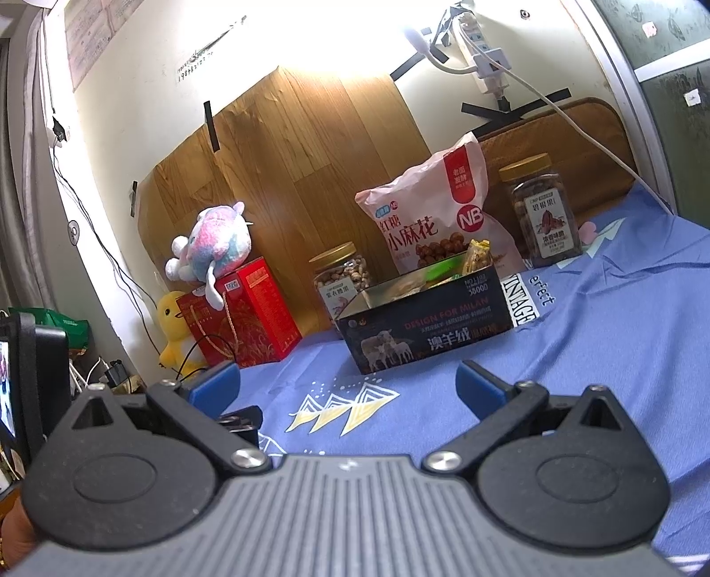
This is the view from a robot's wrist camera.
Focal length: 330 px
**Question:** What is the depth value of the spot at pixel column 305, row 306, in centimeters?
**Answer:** 72.4 cm

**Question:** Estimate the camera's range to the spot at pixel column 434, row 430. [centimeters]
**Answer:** 25.9 cm

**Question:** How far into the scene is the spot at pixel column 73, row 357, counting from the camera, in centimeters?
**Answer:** 75.7 cm

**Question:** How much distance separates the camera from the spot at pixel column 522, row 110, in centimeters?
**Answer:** 46.7 cm

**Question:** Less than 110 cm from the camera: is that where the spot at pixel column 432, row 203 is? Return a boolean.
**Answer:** True

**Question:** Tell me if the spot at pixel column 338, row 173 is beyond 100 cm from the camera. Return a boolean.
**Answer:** False

